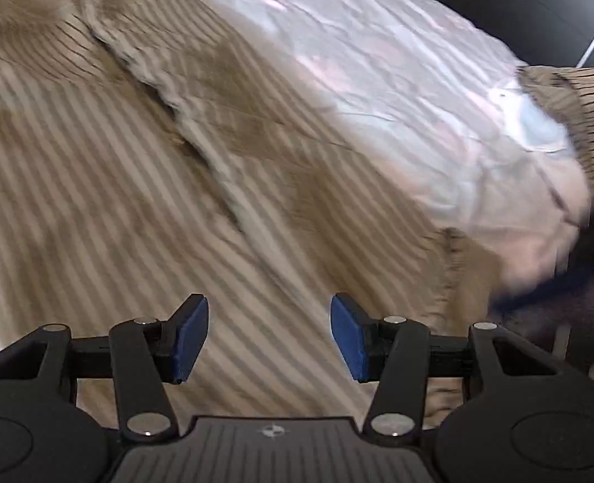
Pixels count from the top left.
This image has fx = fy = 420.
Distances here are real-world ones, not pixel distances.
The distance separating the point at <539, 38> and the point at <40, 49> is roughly 186.9 centimeters.
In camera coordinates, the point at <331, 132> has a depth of 36.8 centimeters.
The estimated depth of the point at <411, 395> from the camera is 7.2 centimeters.
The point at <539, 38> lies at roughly 143.3 centimeters from the camera.
